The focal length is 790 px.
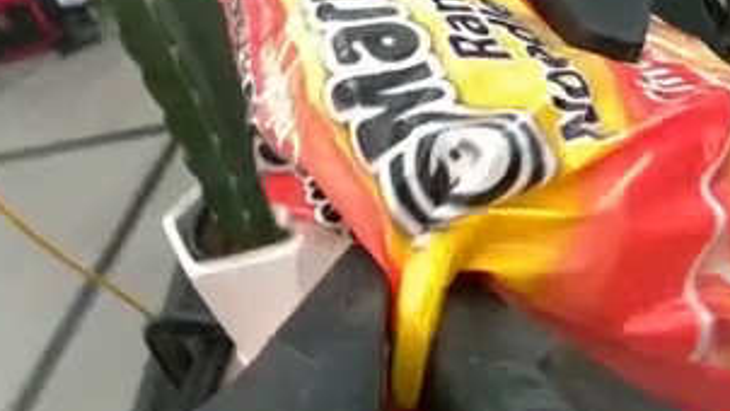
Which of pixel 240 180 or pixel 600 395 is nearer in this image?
pixel 600 395

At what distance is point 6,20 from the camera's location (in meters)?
3.97

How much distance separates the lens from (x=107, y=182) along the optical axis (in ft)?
9.01

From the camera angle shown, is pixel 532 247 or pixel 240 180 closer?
pixel 532 247

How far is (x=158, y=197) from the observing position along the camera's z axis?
255.9 cm

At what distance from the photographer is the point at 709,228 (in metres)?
0.11

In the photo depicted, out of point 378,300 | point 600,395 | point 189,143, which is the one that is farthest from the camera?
point 189,143

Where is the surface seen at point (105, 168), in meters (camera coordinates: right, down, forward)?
(-0.959, -0.139, 2.837)

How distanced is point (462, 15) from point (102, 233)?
251.8 cm

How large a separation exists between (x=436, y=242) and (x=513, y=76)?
3.4 cm

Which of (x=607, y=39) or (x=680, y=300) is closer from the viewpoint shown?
(x=680, y=300)

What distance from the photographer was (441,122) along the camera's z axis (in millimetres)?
102

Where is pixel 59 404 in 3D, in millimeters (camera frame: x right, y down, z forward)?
(-752, 489, 1912)

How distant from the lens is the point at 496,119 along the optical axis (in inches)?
4.08

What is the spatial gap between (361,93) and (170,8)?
375 mm

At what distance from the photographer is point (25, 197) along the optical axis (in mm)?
2861

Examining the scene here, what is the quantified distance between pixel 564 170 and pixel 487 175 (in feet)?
0.04

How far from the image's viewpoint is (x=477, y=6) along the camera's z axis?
13.1cm

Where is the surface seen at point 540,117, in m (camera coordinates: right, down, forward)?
(0.023, -0.012, 0.107)

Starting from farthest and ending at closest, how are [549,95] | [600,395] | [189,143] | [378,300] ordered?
[189,143] → [549,95] → [378,300] → [600,395]

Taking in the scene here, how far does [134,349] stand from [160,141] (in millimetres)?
1068

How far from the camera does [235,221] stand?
0.53m

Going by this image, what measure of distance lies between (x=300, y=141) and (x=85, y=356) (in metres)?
2.09
